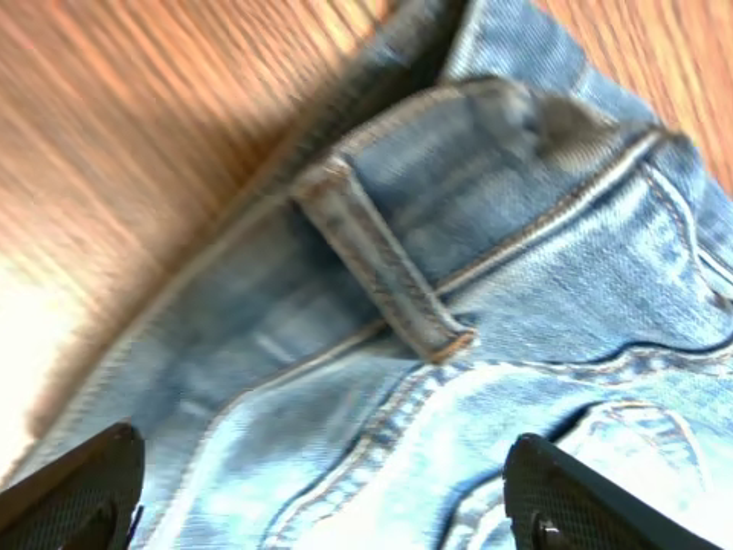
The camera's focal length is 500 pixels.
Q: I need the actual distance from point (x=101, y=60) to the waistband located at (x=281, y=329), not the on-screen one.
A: Around 8.3 centimeters.
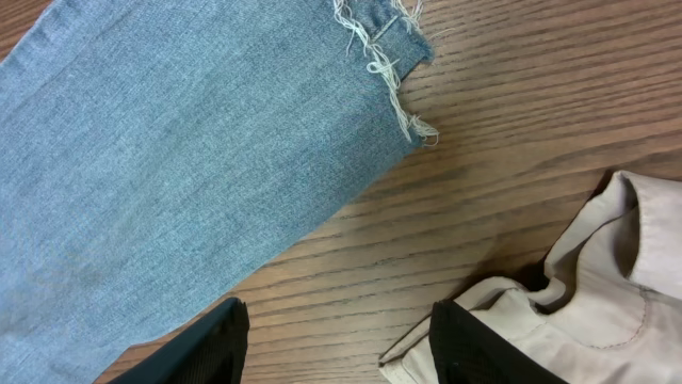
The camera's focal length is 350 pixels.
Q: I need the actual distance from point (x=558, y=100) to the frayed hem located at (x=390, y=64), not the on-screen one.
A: Around 7.8 centimeters.
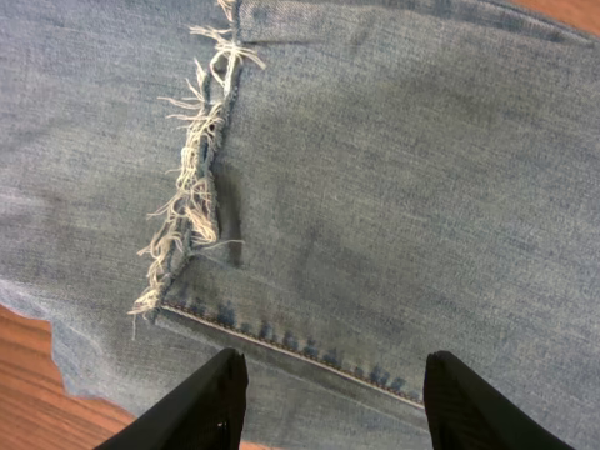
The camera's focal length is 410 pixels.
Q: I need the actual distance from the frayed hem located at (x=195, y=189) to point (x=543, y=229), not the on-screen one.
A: Around 17.5 centimeters.
